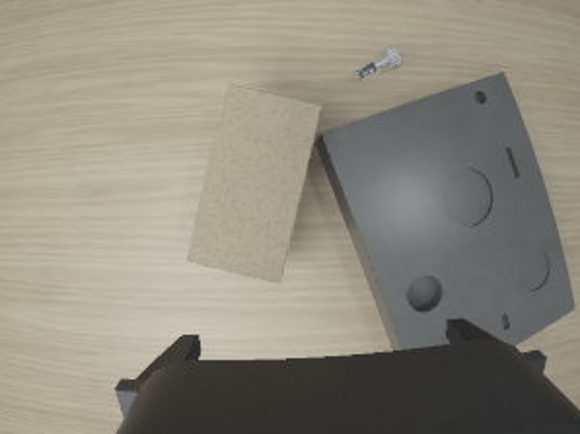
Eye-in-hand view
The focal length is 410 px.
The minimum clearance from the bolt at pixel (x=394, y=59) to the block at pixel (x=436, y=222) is 0.033 m.
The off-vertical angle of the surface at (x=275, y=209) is 90°.
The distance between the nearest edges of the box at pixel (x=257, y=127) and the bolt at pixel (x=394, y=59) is 0.052 m.
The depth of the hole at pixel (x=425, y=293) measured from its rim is 0.015 m.
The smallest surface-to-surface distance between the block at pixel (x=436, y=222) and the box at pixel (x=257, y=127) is 0.005 m.
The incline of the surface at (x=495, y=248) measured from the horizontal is 0°.
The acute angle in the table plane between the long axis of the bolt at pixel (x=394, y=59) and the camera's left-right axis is 30°.
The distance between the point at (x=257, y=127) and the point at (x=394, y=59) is 0.134 m.
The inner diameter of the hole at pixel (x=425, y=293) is 0.027 m.
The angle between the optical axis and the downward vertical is 2°.
